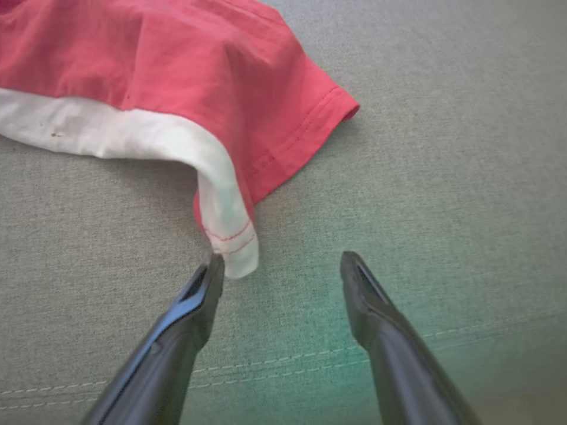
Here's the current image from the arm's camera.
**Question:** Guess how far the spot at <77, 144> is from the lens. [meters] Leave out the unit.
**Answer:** 0.165

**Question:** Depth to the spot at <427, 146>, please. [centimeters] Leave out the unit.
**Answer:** 18.2

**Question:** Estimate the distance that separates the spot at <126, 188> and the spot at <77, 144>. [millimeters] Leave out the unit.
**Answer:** 39

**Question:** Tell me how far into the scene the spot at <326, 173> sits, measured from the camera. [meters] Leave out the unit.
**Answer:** 0.171

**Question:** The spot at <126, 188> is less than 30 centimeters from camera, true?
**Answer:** yes

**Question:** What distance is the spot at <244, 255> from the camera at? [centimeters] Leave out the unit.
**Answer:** 12.7

